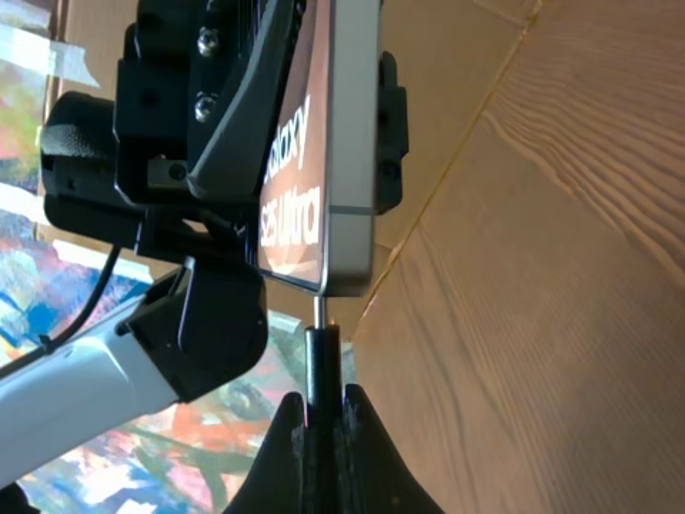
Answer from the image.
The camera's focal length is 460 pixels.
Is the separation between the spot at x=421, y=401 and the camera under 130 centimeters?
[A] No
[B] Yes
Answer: B
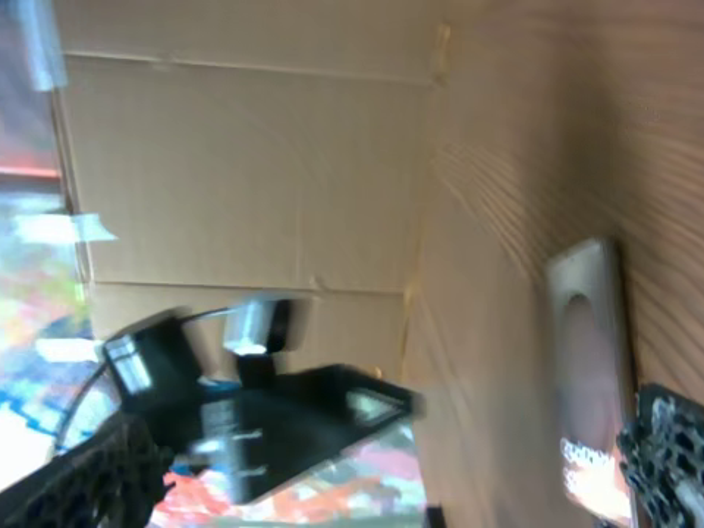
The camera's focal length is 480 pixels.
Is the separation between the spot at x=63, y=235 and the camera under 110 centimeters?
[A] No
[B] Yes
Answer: B
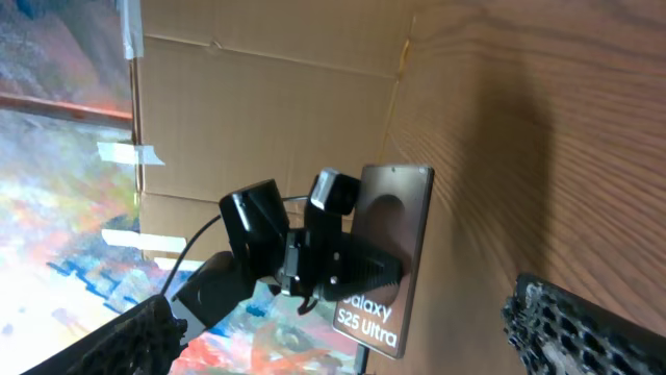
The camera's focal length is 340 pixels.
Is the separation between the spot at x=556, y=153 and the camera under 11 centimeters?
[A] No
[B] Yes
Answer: A
